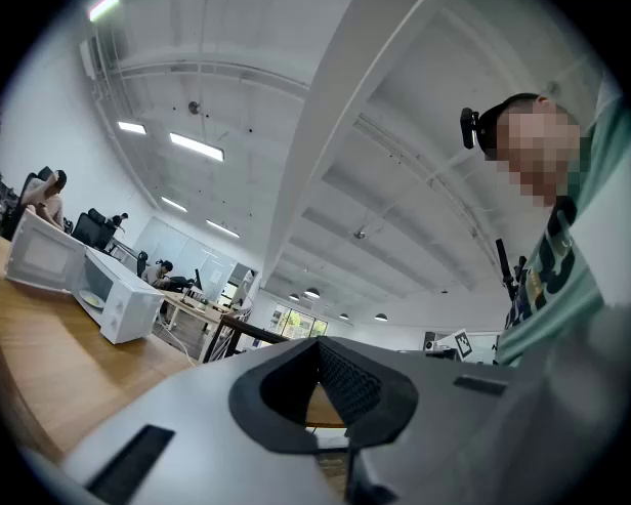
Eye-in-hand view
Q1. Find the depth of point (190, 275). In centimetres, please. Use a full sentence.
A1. Point (190, 275) is at a depth of 438 cm.

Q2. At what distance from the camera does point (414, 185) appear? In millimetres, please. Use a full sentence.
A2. Point (414, 185) sits 2171 mm from the camera.

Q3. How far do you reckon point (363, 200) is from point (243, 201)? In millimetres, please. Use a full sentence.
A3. The distance from point (363, 200) to point (243, 201) is 3418 mm.

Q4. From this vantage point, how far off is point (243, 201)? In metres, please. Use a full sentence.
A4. Point (243, 201) appears at a camera distance of 4.25 m.

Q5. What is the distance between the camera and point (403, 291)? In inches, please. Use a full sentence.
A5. Seen from the camera, point (403, 291) lies at a depth of 216 in.

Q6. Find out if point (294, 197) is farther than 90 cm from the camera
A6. Yes

